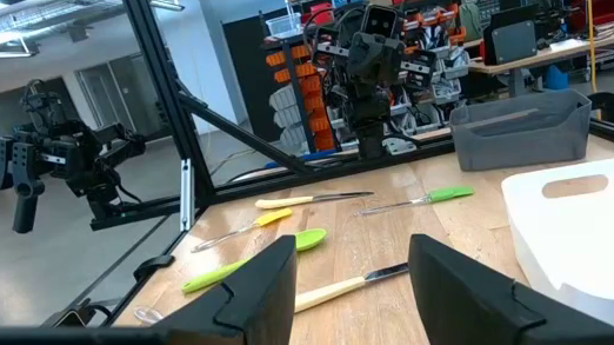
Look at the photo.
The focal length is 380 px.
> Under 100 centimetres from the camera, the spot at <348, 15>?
Yep.
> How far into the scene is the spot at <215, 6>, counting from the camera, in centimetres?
486.7 centimetres.
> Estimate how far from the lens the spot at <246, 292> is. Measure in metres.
0.070 metres.
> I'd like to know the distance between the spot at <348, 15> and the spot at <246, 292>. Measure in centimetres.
60.8 centimetres.
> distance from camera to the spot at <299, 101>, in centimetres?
281.1 centimetres.
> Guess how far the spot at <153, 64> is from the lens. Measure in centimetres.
72.7 centimetres.
